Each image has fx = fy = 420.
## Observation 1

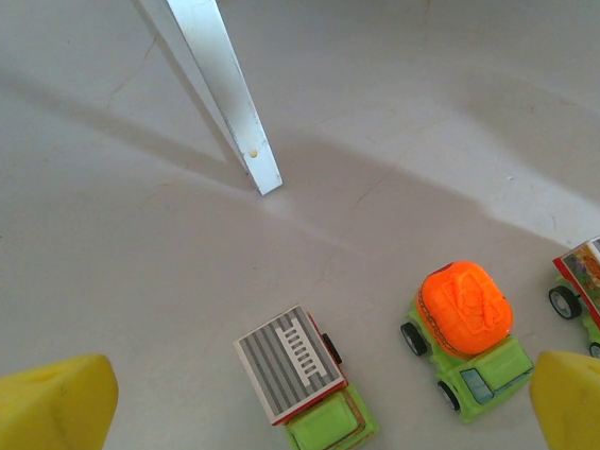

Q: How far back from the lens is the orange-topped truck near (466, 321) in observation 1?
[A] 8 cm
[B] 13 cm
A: B
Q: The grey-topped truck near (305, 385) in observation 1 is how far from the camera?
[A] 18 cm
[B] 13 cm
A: B
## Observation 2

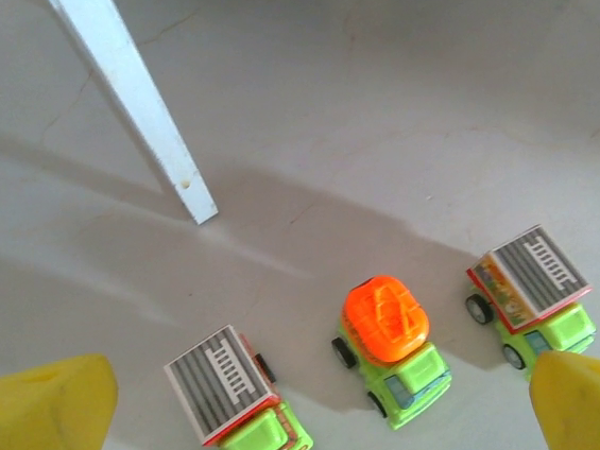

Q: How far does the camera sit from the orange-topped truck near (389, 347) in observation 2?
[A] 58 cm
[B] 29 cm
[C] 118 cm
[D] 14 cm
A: D
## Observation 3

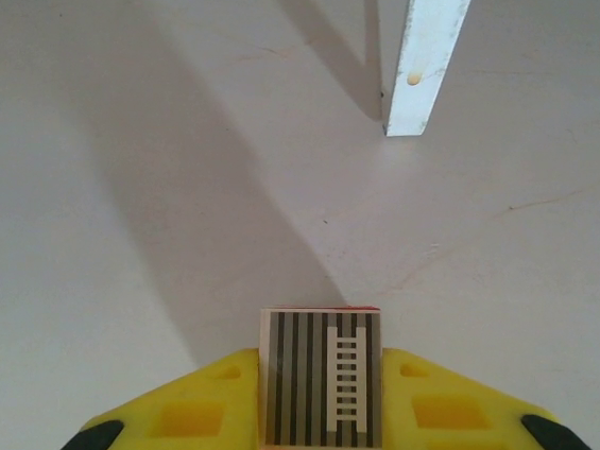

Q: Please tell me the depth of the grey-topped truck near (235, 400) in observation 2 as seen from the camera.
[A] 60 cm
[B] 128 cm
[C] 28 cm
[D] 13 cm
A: D
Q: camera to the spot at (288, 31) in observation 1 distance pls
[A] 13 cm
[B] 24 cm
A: B
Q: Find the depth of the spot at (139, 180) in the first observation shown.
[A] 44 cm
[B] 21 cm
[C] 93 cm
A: B
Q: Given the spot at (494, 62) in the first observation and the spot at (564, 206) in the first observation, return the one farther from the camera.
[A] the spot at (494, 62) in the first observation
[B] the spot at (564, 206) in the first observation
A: A
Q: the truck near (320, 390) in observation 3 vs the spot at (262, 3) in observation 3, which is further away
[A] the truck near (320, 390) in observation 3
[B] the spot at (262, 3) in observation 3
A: B
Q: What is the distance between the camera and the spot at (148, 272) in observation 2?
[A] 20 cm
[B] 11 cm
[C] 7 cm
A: A
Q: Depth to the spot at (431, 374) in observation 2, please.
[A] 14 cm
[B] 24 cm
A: A
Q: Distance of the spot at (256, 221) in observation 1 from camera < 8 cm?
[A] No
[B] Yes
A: A
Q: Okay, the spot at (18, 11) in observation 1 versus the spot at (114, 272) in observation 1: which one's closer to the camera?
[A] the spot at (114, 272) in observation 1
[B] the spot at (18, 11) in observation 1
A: A
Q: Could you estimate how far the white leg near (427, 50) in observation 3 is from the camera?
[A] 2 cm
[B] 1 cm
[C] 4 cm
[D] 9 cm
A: D
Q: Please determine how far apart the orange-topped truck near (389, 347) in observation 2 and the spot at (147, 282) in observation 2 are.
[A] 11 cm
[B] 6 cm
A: A
